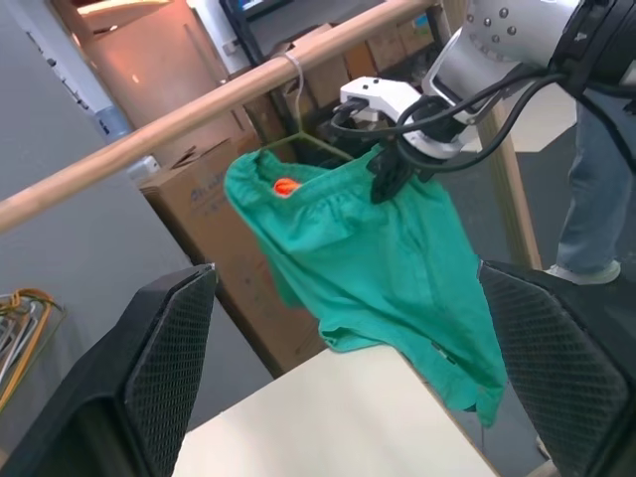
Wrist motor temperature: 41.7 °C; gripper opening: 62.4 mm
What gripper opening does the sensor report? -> The sensor reports a gripper opening of 62.4 mm.
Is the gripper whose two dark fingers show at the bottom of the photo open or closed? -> The gripper is open, with its two fingers wide apart.
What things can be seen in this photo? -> There is a green garment on a hanger, a wooden rail, another robot arm with black cables, cardboard boxes, a white flat surface, dark gripper fingers, coloured wires and a person's leg and shoe.
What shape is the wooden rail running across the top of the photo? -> A long, straight, round rod
Out of the point at x=353, y=225 and the point at x=151, y=424, which is closer in? Reply in plain English. -> Weighing the point at x=353, y=225 against the point at x=151, y=424 for camera distance, the nearer is the point at x=151, y=424.
How far is the shorts at x=383, y=269 from me, looking through this camera? Reply in plain English. -> In this image, the depth of the shorts at x=383, y=269 is roughly 45 cm.
